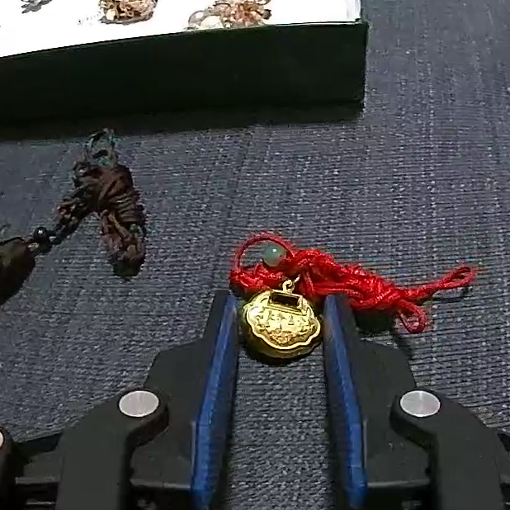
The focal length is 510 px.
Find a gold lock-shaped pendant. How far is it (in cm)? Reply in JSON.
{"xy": [283, 328], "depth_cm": 12.3}
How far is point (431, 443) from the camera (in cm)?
6.9
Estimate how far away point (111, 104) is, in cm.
18.1
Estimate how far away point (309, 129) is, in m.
0.175
